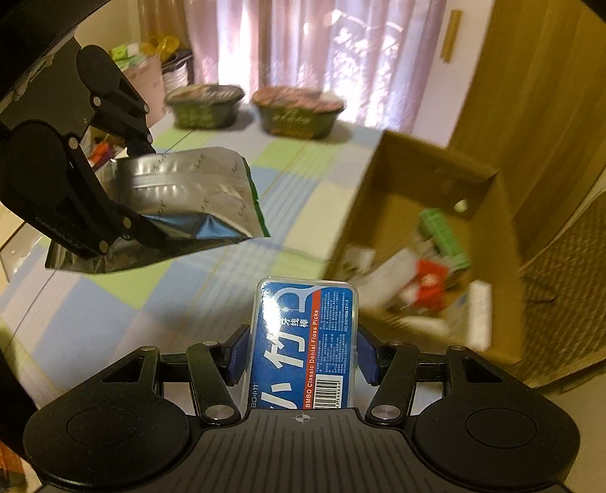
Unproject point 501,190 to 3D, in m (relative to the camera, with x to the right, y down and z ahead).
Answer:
(0.306, -0.111, 0.347)

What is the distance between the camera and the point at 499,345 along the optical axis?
9.39 inches

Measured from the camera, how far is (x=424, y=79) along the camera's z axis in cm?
111.1

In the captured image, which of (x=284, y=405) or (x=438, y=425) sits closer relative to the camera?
(x=438, y=425)

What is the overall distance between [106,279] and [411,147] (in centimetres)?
52.8

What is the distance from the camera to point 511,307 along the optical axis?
9.57 inches

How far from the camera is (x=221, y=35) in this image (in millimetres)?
1164

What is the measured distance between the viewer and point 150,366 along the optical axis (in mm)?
70

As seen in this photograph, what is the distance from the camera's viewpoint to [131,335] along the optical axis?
318mm

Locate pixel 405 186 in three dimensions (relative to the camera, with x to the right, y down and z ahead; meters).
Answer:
(0.187, -0.137, 0.477)

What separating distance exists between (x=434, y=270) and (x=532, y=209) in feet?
2.07

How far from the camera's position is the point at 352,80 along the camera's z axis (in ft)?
4.21

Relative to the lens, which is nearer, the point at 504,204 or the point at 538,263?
the point at 504,204

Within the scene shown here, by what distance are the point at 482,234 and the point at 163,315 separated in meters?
0.49

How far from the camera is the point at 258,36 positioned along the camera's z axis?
113.8cm

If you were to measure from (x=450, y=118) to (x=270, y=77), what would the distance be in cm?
113.0

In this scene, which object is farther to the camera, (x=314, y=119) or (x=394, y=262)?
(x=314, y=119)
